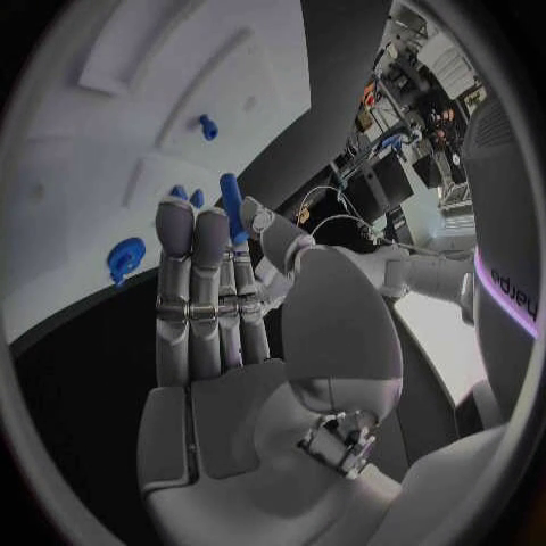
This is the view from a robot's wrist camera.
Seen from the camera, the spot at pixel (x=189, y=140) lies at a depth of 4.7 in.
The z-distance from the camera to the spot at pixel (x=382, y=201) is 35.4 in.
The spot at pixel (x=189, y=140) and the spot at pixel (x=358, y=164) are 47.4 in apart.
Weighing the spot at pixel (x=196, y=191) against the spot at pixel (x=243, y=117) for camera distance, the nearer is the spot at pixel (x=243, y=117).
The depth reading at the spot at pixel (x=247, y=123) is 5.9 in.
